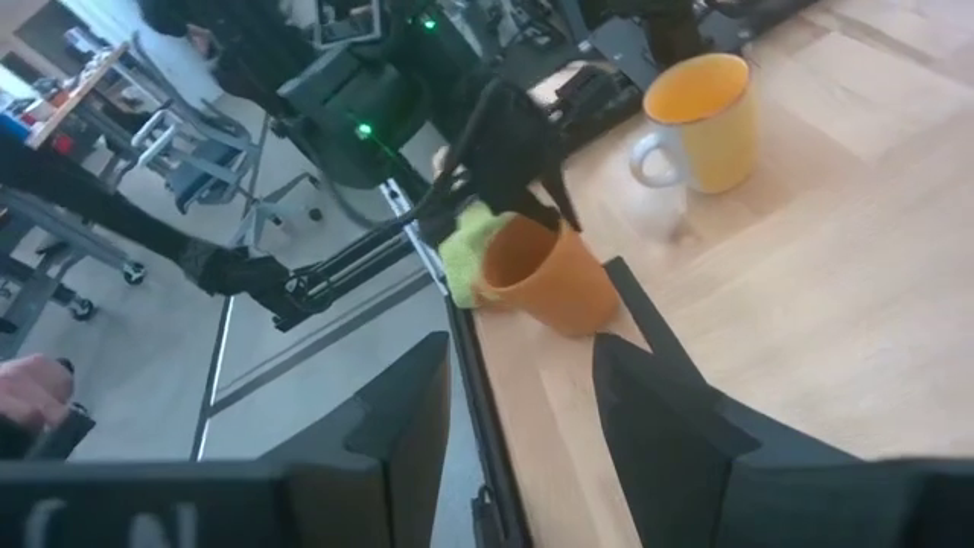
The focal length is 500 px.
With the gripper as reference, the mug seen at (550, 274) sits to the right.
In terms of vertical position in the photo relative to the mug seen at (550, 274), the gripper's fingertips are further down.
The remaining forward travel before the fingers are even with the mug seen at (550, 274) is 26.1 centimeters.
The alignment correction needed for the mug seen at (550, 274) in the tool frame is 3.8 centimeters right and 7.9 centimeters down.
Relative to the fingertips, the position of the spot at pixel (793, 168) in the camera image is higher.
